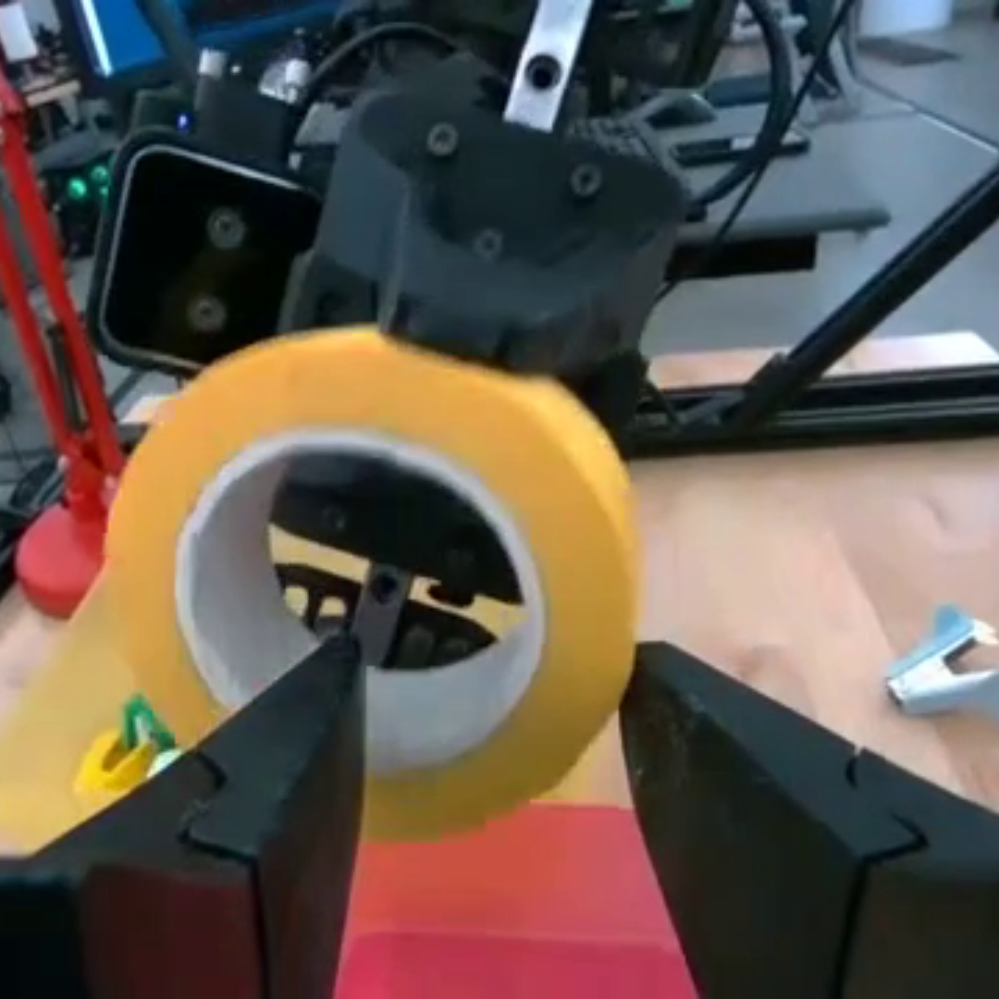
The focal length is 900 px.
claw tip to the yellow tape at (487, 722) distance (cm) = 0.8
